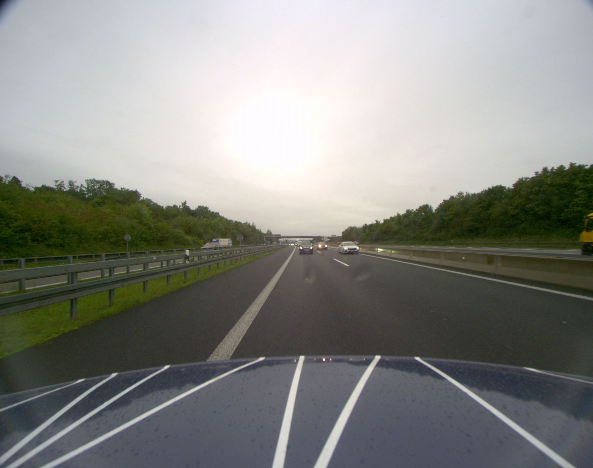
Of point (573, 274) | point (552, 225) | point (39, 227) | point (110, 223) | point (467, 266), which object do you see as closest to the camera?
point (573, 274)

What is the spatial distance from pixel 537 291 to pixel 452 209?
197 feet

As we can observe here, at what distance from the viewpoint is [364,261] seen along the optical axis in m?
16.5

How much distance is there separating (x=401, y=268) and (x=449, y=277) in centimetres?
329

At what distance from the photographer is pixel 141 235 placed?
31822 millimetres

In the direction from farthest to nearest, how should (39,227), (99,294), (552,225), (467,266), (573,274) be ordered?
(552,225) > (39,227) > (467,266) > (573,274) > (99,294)

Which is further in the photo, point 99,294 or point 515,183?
point 515,183

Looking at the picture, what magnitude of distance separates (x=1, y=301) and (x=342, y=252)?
2498 cm

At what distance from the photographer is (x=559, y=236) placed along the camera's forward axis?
3327 centimetres

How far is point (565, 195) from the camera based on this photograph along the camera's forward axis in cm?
3321

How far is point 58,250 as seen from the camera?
68.5 ft

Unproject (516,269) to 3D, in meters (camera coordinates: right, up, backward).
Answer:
(7.96, -1.31, -7.84)

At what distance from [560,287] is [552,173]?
48.3 meters

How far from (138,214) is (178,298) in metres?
32.4

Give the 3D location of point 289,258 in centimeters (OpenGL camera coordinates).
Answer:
(-66, -248, -2212)

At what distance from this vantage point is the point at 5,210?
57.4 feet

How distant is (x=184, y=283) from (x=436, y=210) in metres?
68.6

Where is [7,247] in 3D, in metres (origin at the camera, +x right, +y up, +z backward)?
(-21.55, -1.08, -17.35)

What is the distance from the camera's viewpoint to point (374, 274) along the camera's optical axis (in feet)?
34.7

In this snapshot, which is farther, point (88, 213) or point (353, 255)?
point (88, 213)

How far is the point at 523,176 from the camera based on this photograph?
4157 cm

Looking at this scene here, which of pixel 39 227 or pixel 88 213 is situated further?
pixel 88 213

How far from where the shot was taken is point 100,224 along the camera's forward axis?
26.7 metres
